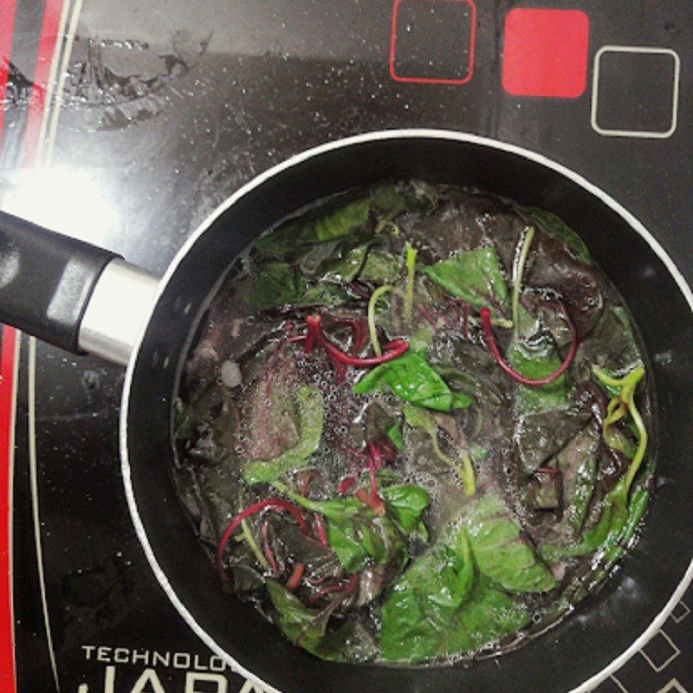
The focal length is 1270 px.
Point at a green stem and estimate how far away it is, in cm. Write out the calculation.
Pixel: (520, 275)
Edges: (514, 335), (530, 226)
Span in the image = √((530 - 514)² + (335 - 226)²) = 110 px
True span ≈ 3.5 cm
Depth = focal length · true span / span in the image = 1270 · 3.5 / 110 = 40.4 cm
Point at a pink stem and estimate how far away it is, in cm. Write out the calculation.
Pixel: (510, 369)
Edges: (484, 338), (567, 366)
Span in the image = √((567 - 484)² + (366 - 338)²) = 88 px
True span ≈ 2.8 cm
Depth = focal length · true span / span in the image = 1270 · 2.8 / 88 = 40.4 cm
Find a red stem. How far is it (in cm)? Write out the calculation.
Pixel: (344, 356)
Edges: (306, 336), (400, 355)
Span in the image = √((400 - 306)² + (355 - 336)²) = 96 px
True span ≈ 3.1 cm
Depth = focal length · true span / span in the image = 1270 · 3.1 / 96 = 41.0 cm
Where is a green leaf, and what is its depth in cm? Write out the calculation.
Pixel: (446, 607)
Edges: (382, 628), (500, 590)
Span in the image = √((500 - 382)² + (628 - 590)²) = 124 px
True span ≈ 4.0 cm
Depth = focal length · true span / span in the image = 1270 · 4.0 / 124 = 41.0 cm
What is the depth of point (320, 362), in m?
0.413
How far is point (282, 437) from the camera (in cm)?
40.7
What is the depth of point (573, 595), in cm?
40.8
